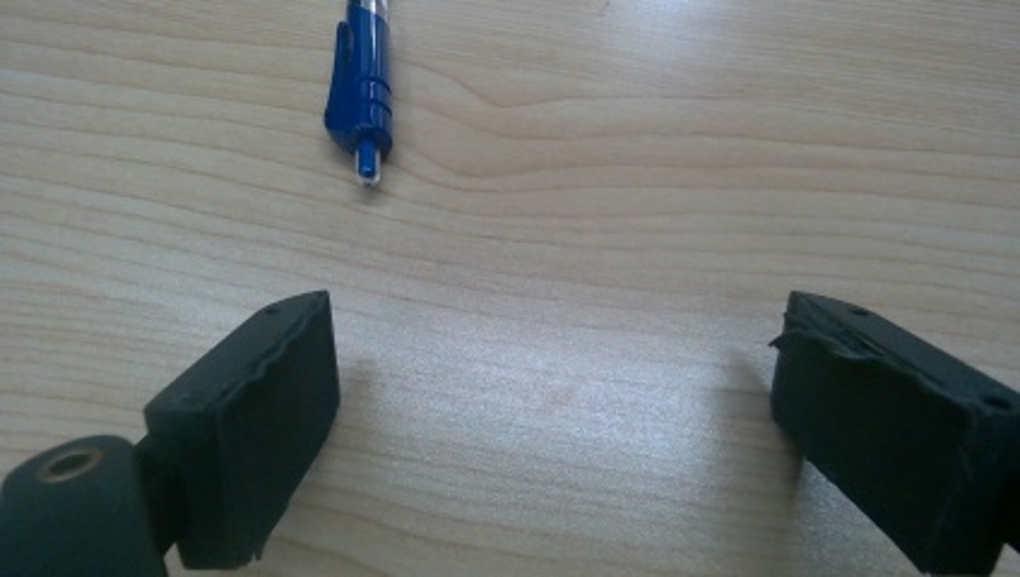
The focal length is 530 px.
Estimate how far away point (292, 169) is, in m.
0.129
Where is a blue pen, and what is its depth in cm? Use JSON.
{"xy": [359, 114], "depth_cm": 12.5}
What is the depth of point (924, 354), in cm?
6.7
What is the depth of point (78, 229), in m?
0.121
